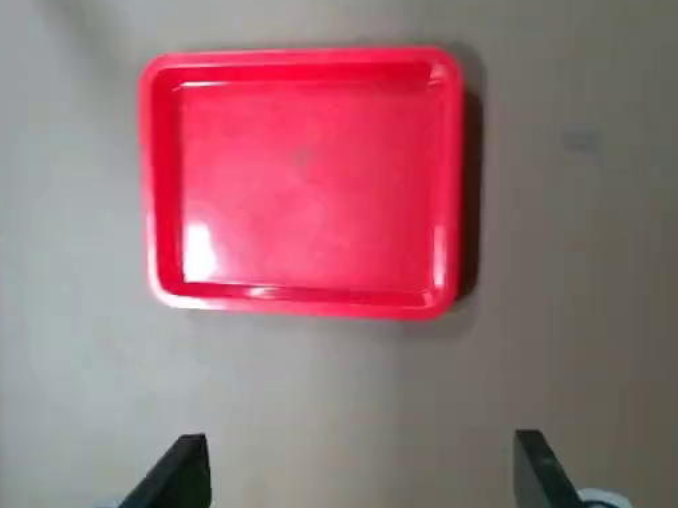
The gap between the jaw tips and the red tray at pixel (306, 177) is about 42.4 centimeters.
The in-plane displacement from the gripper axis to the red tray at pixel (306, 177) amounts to 8.6 centimeters to the left and 8.9 centimeters up.
